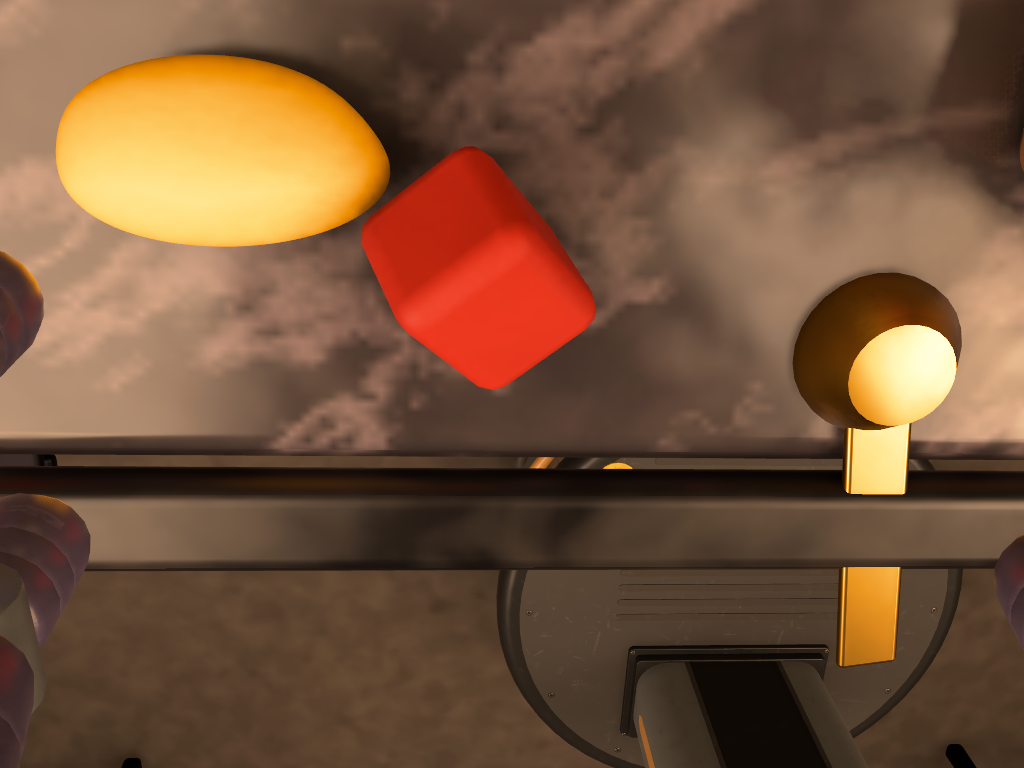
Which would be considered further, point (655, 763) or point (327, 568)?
point (655, 763)

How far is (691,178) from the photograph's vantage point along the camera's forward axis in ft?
0.982

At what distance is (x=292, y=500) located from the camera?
326 mm

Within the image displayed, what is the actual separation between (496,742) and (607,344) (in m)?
1.398

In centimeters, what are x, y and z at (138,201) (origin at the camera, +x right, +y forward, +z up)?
(-10.1, 25.2, 4.9)

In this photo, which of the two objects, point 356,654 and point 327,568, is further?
point 356,654

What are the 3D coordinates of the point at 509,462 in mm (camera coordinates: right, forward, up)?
(-4, 1365, -115)

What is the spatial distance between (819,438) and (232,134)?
22.5 cm

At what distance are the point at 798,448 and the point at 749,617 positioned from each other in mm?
898

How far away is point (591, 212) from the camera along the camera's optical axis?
302 mm

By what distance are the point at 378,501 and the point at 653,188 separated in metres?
0.142

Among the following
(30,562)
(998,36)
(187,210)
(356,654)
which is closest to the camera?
(30,562)

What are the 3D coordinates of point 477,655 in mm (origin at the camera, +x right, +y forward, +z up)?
(-55, 1499, -435)

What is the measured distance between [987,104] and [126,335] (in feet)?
0.942

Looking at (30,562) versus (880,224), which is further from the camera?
(880,224)

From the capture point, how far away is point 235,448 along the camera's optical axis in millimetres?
329

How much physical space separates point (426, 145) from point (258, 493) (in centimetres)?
13.3

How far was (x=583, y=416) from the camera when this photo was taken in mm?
330

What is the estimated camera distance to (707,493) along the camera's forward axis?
0.337 metres

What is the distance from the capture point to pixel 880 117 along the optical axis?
29.5cm

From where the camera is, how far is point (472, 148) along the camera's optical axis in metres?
0.258

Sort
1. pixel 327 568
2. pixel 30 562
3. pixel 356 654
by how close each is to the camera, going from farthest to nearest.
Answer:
1. pixel 356 654
2. pixel 327 568
3. pixel 30 562

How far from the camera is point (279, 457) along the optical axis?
133.9 centimetres
